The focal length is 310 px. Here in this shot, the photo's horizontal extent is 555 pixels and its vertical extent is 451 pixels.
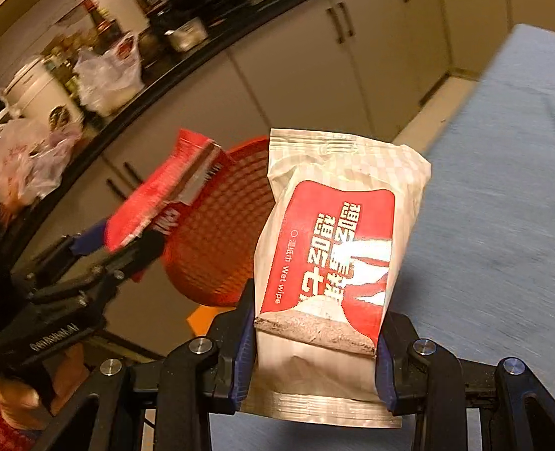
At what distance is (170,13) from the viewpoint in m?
0.659

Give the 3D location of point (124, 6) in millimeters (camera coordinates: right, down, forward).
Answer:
(-603, -797, 822)

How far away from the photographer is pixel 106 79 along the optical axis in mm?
545

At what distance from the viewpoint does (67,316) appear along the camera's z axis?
12.6 centimetres

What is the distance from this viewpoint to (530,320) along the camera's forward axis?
13.7 cm

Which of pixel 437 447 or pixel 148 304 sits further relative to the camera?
pixel 148 304

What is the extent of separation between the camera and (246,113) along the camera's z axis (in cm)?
79.0

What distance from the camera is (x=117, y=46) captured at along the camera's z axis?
585mm

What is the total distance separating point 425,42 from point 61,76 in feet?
4.793

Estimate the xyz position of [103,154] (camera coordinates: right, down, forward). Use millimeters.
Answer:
(-405, -155, 612)

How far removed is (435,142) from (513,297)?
6.30 inches

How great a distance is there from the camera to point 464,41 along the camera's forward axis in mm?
1126

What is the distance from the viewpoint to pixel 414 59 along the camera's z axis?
112.0cm

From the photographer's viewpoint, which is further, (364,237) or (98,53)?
(98,53)

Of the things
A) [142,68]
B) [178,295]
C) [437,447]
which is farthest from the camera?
[178,295]

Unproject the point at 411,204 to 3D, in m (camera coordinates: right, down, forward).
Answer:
(0.048, -0.007, 0.101)

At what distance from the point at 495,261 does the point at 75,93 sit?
98.7cm

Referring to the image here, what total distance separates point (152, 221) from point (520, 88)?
38.6cm

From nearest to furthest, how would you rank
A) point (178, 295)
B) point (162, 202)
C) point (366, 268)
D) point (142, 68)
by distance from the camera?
point (366, 268) < point (162, 202) < point (142, 68) < point (178, 295)

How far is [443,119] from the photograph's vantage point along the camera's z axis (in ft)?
4.038

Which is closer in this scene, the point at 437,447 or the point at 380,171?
the point at 437,447

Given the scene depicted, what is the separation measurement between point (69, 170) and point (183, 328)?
65.8cm

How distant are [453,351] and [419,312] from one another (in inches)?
1.41
